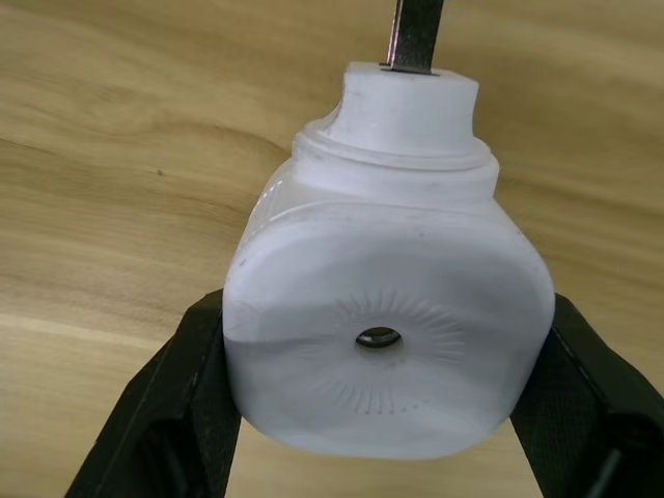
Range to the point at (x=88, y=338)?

roughly 14.2cm

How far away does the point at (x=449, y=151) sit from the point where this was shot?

roughly 6.6cm

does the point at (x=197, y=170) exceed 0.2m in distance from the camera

no

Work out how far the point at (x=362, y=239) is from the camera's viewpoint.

roughly 6.2cm

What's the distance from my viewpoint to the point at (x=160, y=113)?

roughly 11.9cm

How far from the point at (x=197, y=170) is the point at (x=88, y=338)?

roughly 7.4cm

